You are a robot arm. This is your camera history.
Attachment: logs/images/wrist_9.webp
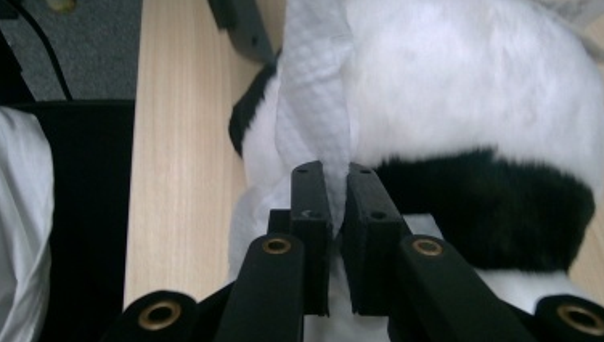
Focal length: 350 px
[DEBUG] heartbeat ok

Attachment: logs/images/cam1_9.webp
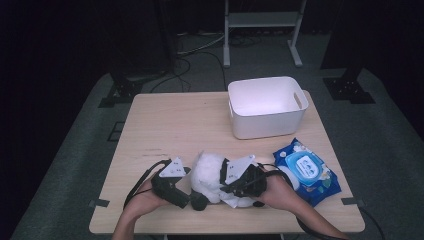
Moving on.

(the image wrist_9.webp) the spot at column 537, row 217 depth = 103 millimetres.
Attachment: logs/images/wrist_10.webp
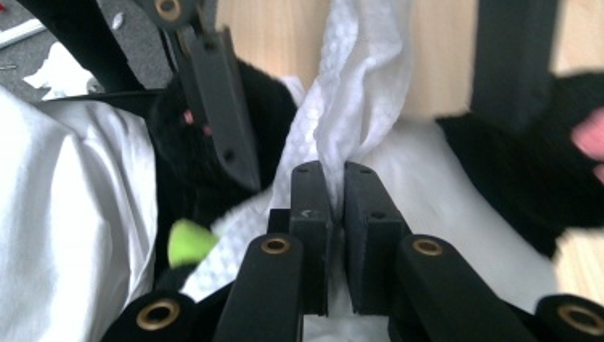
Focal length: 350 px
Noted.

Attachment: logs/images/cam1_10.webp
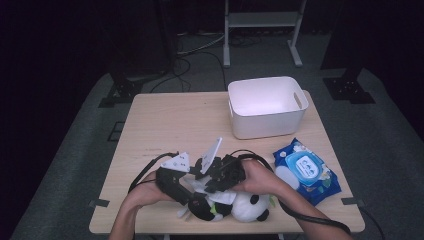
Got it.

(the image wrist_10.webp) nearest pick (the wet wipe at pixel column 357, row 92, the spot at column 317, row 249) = The spot at column 317, row 249.
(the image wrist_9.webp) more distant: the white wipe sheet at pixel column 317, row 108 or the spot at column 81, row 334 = The spot at column 81, row 334.
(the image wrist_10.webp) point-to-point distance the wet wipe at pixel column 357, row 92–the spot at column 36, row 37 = 1317 millimetres.
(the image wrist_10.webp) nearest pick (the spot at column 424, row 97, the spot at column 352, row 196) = The spot at column 352, row 196.
